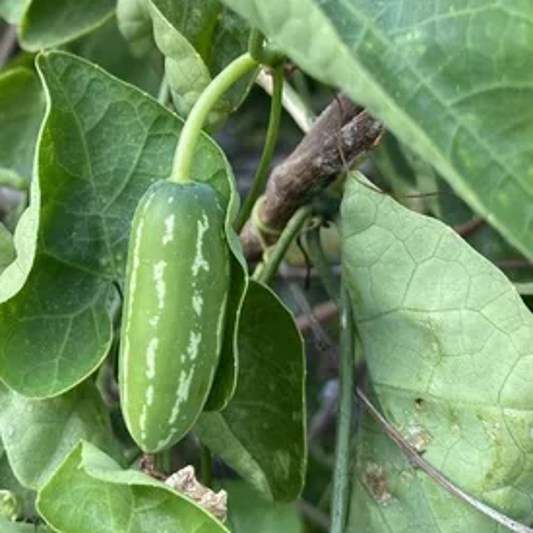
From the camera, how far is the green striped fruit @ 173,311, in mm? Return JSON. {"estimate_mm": 333}
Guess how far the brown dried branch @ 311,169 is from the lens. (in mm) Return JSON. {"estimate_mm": 379}
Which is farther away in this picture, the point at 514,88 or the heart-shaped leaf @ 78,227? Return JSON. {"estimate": "heart-shaped leaf @ 78,227"}
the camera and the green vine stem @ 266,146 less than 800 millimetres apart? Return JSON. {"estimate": true}
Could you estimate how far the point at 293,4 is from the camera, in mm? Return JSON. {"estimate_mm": 292}
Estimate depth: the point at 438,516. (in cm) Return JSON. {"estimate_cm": 37.3}
